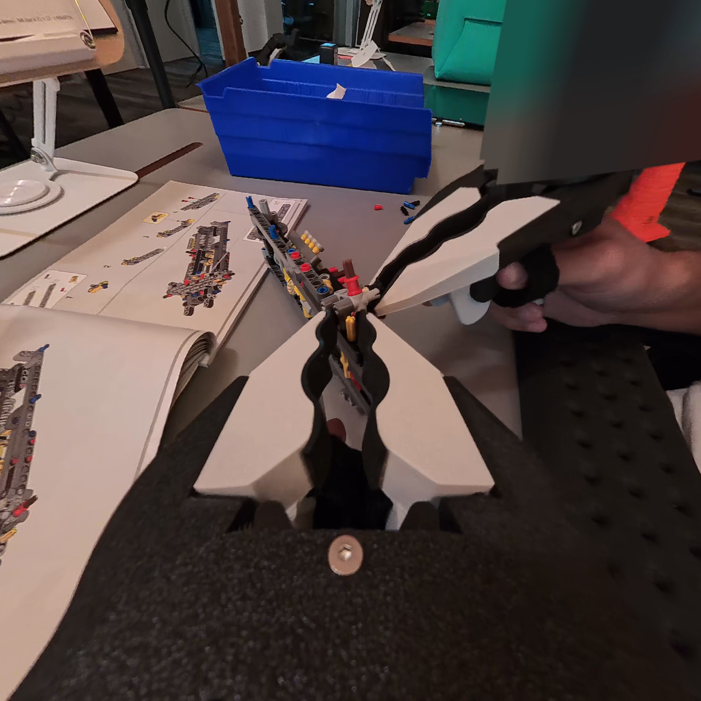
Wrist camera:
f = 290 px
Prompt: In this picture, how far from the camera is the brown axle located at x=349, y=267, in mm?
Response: roughly 141 mm

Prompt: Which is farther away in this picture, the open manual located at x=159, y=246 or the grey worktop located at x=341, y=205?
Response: the grey worktop

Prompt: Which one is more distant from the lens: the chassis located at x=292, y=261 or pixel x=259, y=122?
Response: pixel x=259, y=122

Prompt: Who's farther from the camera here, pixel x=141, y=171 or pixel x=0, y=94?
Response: pixel x=0, y=94

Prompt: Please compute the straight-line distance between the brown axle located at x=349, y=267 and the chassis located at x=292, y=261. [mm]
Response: roughly 64 mm

